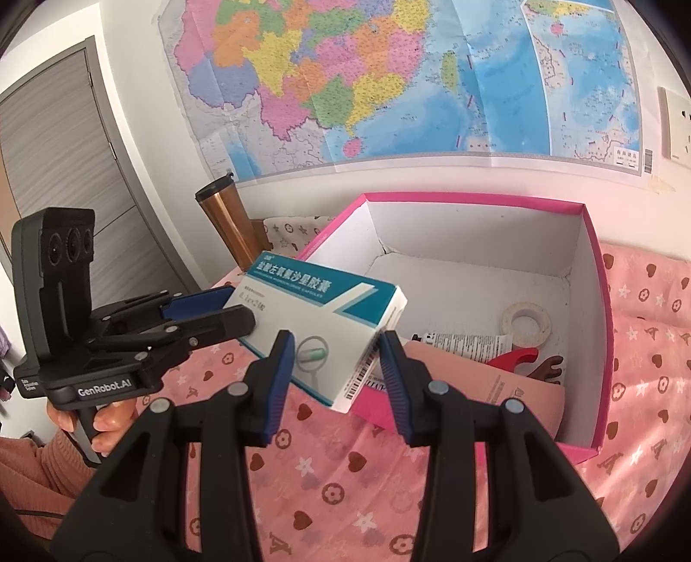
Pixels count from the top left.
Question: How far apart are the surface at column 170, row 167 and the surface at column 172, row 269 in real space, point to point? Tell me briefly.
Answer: approx 0.652 m

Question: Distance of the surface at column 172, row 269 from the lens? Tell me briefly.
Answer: About 1.283 m from the camera.

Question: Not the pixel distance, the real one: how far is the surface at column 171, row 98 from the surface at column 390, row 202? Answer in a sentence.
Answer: It's about 0.733 m.

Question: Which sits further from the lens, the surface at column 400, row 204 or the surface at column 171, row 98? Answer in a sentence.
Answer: The surface at column 171, row 98 is further away.

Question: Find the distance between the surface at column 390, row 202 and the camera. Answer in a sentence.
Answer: It's about 0.339 m away.

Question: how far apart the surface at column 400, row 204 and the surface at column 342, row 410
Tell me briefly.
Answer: Around 0.279 m.

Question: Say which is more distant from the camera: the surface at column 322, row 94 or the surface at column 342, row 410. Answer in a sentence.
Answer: The surface at column 322, row 94 sits farther back.

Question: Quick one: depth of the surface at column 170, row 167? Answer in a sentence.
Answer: The surface at column 170, row 167 sits about 0.838 m away.

